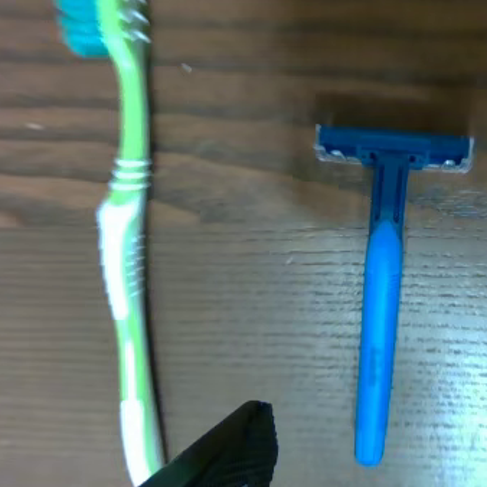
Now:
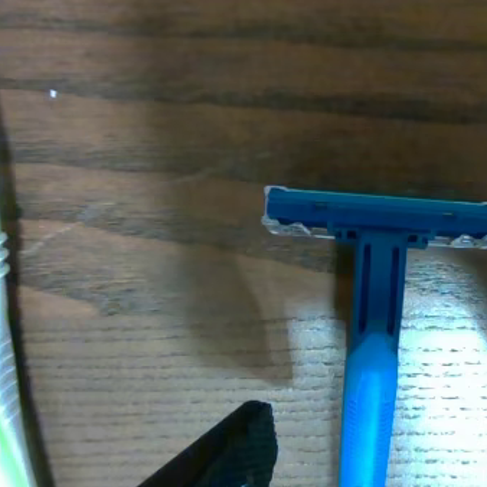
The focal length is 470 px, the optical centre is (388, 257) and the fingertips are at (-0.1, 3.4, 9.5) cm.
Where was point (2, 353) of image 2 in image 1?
[137, 243]
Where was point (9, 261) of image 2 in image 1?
[149, 179]
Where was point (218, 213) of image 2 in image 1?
[284, 148]
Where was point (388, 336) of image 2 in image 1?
[394, 223]
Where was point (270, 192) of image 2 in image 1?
[319, 129]
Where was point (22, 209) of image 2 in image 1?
[158, 145]
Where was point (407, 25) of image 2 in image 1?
[410, 21]
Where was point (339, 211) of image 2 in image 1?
[363, 139]
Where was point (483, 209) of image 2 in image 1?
[460, 140]
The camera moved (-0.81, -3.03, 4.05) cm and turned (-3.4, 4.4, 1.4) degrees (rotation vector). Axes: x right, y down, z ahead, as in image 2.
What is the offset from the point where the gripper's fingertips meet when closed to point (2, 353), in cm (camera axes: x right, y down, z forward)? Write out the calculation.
Match in image 1: (137, 243)
Lens distortion: small
Without the rotation = (137, 243) rotated by (3.4, -4.4, -1.4) degrees = (87, 221)
Parallax in y = 221 - 353 = -132 px
Pixels from centre = 221 - 257 = -36 px
Depth = (focal length * move down - pixels from centre * move ahead) / parallax = (470 * (-3.03) - (-36) * 4.05) / (-132) = (-1424.1 - (-145.8)) / (-132) = -1278.3 / (-132) = 9.7 cm
Right of the camera = (x - centre x) * depth / focal length = (2 - 388) * 9.7 / 470 = -8.0 cm
Down from the camera = (y - centre y) * depth / focal length = (353 - 257) * 9.7 / 470 = 2.0 cm
Offset = (right, down, depth) - fingertips = (-8.0, 2.0, 9.7) - (-0.1, 3.4, 9.5) = (-7.9, -1.4, 0.2) cm
Between the fingers? no
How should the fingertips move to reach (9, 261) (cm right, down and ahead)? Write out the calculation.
Match in image 1: (149, 179)
Lens distortion: small
Without the rotation = (149, 179) rotated by (3.4, -4.4, -1.4) degrees = (96, 153)
Parallax in y = 153 - 261 = -108 px
Pixels from centre = 153 - 257 = -104 px
Depth = (focal length * move down - pixels from centre * move ahead) / parallax = (470 * (-3.03) - (-104) * 4.05) / (-108) = (-1424.1 - (-421.2)) / (-108) = -1002.9 / (-108) = 9.3 cm
Right of the camera = (x - centre x) * depth / focal length = (9 - 388) * 9.3 / 470 = -7.5 cm
Down from the camera = (y - centre y) * depth / focal length = (261 - 257) * 9.3 / 470 = 0.1 cm
Offset = (right, down, depth) - fingertips = (-7.5, 0.1, 9.3) - (-0.1, 3.4, 9.5) = (-7.4, -3.3, -0.2) cm
Between the fingers? no
